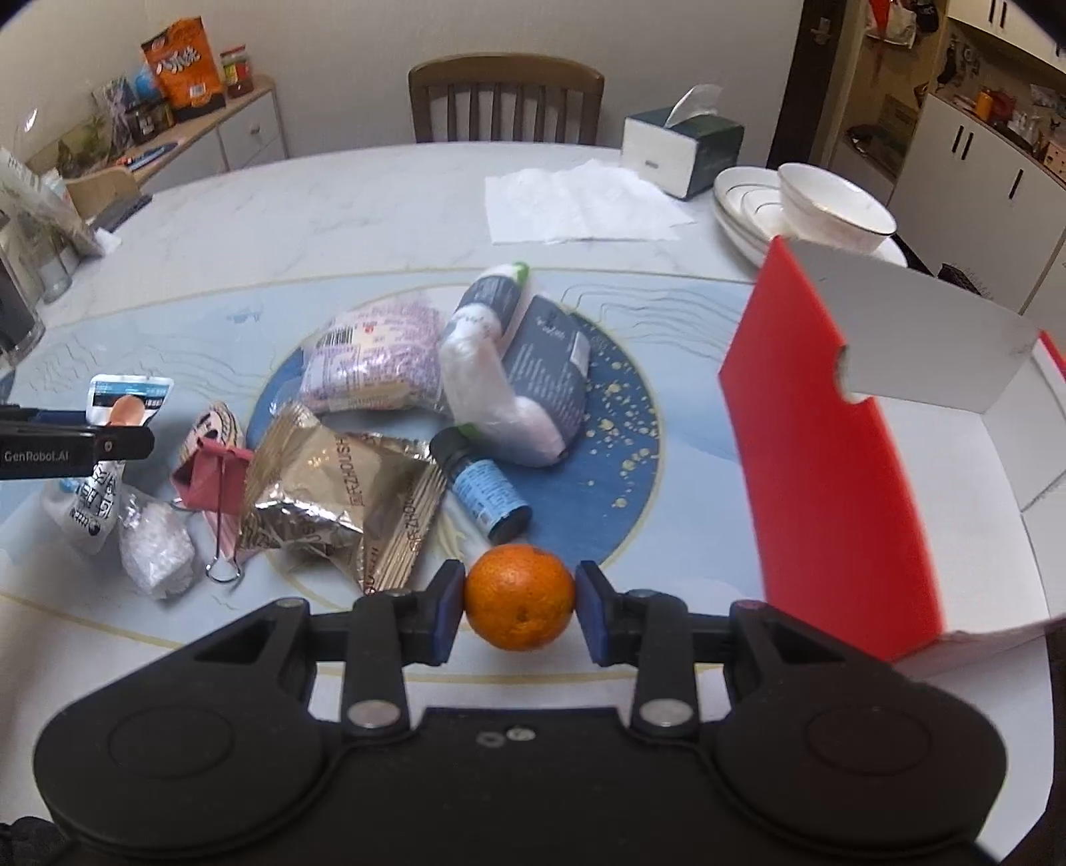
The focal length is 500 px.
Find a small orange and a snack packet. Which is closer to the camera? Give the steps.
Small orange: at (520, 590), depth ≈ 13.4 cm
Snack packet: at (357, 500), depth ≈ 20.7 cm
Compare the depths: 13.4 < 20.7
Closer to the camera: small orange
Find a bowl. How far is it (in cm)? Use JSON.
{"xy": [812, 214], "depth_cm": 30.9}
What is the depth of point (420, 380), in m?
0.250
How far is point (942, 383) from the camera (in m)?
0.279
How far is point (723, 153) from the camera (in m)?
0.451
